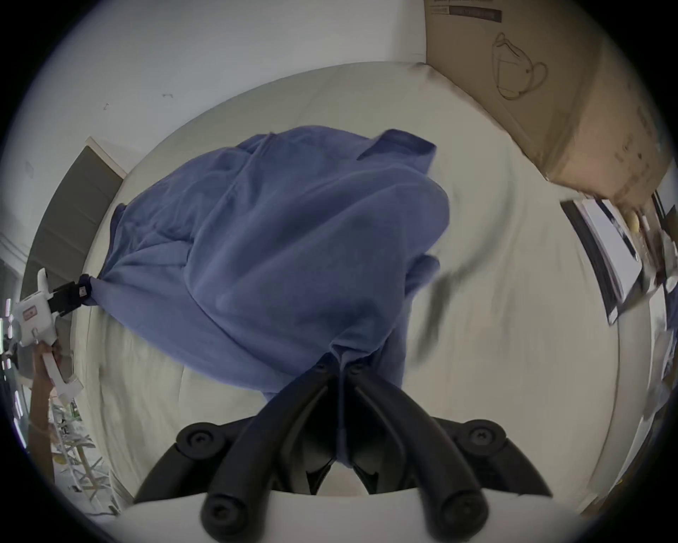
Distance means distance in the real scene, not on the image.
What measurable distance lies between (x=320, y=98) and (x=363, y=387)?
418mm

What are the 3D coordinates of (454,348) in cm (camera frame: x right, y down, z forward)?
(7.6, 5.0, 11.2)

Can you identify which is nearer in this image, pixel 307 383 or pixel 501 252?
pixel 307 383

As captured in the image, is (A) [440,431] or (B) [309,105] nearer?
(A) [440,431]

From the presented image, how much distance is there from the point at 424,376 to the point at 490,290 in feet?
0.26

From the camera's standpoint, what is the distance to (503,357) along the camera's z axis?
10.1 centimetres

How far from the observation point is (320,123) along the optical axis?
0.23 metres

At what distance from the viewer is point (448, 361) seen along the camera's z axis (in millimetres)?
109

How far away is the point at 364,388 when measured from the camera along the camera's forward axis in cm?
7.2

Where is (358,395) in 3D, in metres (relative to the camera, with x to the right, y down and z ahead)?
(0.008, 0.050, 0.072)

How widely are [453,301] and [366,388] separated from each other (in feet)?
0.29

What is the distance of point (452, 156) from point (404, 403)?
0.23m

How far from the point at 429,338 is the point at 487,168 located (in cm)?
19.2

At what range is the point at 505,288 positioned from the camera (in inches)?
4.62

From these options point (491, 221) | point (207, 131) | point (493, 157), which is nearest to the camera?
point (491, 221)

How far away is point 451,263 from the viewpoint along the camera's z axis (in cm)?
13.3

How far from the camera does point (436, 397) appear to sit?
0.335ft

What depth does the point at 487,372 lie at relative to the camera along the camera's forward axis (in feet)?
0.33

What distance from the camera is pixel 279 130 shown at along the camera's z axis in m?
0.25

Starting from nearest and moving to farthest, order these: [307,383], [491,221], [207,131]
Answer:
1. [307,383]
2. [491,221]
3. [207,131]

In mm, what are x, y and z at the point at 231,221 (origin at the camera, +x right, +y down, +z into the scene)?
(-107, -51, 179)

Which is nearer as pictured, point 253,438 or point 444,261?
point 253,438

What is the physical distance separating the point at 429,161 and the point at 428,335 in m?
0.16
